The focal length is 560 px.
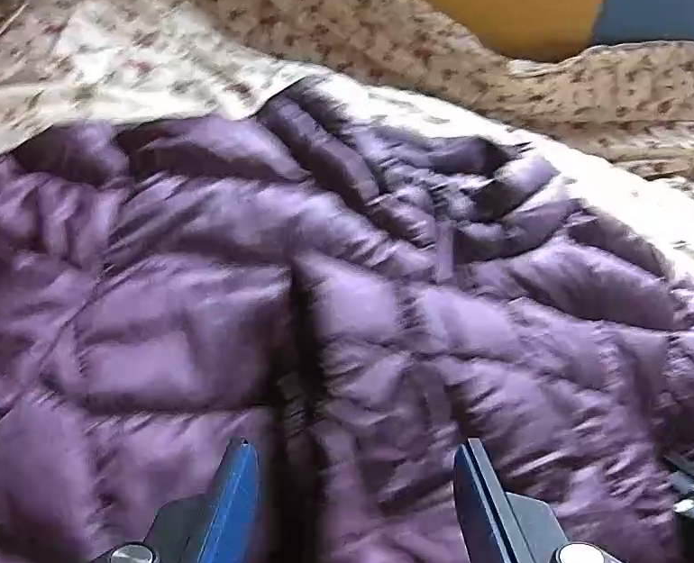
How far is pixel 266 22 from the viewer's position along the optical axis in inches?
31.63

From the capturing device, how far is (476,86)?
838 mm

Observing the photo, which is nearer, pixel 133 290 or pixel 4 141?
pixel 133 290

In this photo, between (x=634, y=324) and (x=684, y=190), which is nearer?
(x=634, y=324)

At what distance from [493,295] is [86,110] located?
0.262m

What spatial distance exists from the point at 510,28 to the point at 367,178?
74.0cm

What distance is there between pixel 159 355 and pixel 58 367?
0.033 meters

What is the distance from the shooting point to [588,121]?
0.931 metres

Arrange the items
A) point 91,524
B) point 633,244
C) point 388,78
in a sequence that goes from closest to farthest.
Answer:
point 91,524
point 633,244
point 388,78

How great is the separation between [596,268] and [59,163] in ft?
0.912

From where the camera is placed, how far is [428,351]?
189 millimetres

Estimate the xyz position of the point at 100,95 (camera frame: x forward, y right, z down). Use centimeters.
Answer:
(32.5, -16.1, -12.4)

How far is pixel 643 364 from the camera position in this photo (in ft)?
0.842

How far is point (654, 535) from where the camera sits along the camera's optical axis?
0.535 feet

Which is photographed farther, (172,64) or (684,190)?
(684,190)

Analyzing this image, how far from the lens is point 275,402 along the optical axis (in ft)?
0.568

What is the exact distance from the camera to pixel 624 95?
91.0 centimetres

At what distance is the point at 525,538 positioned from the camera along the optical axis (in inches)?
3.23

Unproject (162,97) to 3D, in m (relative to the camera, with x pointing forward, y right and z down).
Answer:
(0.465, -0.166, -0.168)

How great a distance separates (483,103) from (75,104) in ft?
2.281

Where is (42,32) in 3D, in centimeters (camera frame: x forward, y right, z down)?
(43.4, -28.8, -24.1)

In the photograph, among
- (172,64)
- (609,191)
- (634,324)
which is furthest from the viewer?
(609,191)

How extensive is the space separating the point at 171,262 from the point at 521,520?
0.511 feet
